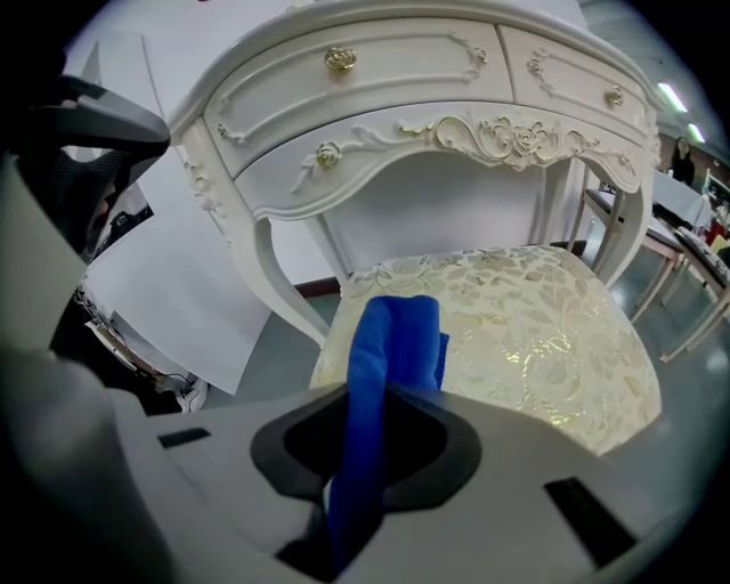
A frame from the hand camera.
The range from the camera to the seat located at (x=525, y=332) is 10.6 cm.
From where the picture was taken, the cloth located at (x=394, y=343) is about 11.7 cm away.
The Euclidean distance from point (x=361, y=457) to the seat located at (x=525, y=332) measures 14.5 cm.
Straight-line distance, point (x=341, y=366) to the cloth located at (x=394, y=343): 5.2 cm.
